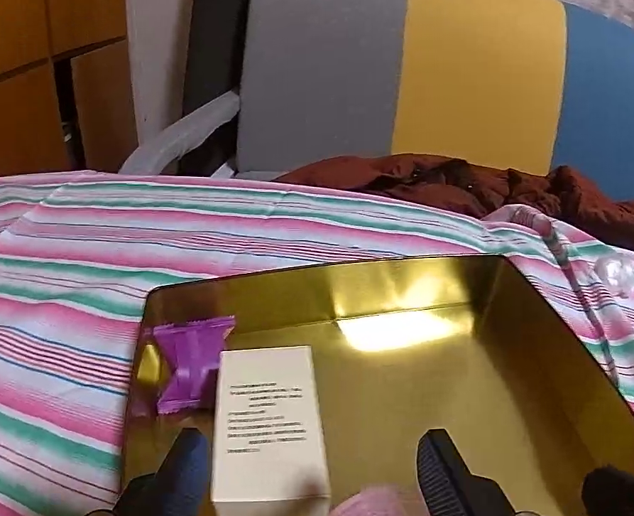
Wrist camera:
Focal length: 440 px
Which of the gold tray at pixel (465, 391) or the white box at pixel (270, 448) is the shorter distance from the camera?

The white box

Checking: how far is the surface at (423, 96) from my camera right now?

93.0 centimeters

in the picture how much farther away the surface at (567, 287) is than the purple packet at pixel (188, 363)

13.5 centimeters

Which one's nearer, the surface at (385, 151) or the surface at (490, 367)?

The surface at (490, 367)

